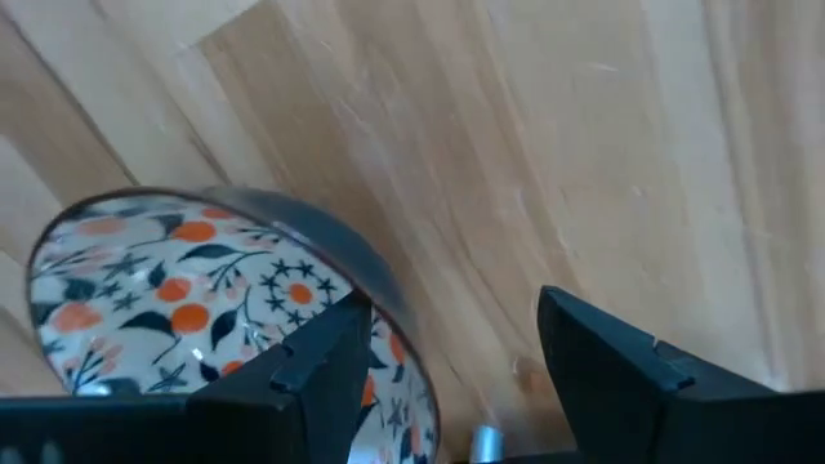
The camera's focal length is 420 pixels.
the red-flowered bowl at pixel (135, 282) offset from gripper (L/R): 10.0 centimetres to the left
the red-flowered bowl distance along gripper axis: 2.0 centimetres
